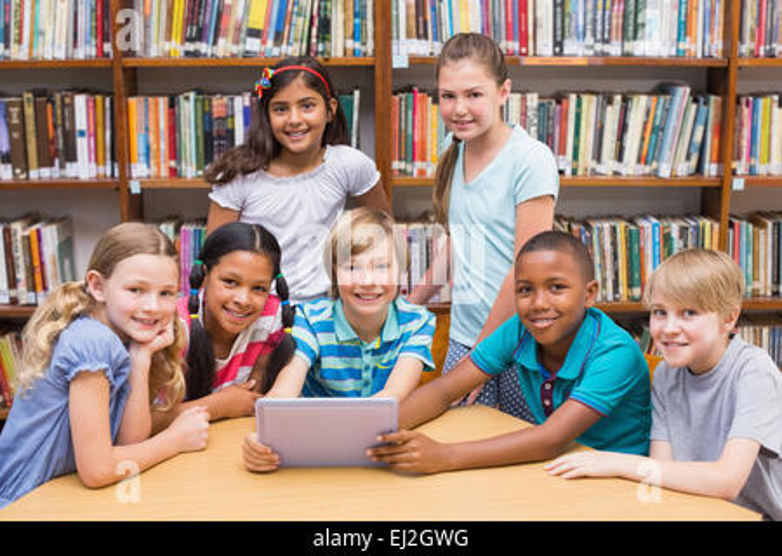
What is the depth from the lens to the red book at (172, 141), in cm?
295.1
